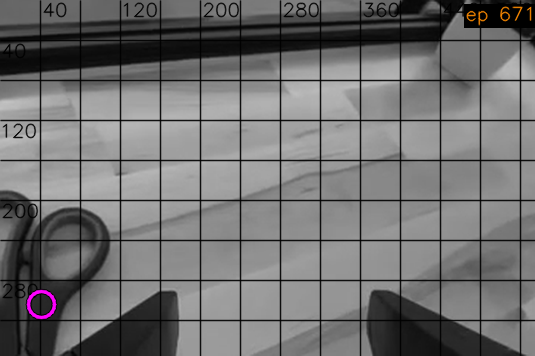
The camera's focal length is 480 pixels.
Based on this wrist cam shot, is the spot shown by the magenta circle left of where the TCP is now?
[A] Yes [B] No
A

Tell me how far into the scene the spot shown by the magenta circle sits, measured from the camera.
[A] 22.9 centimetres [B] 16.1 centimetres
A

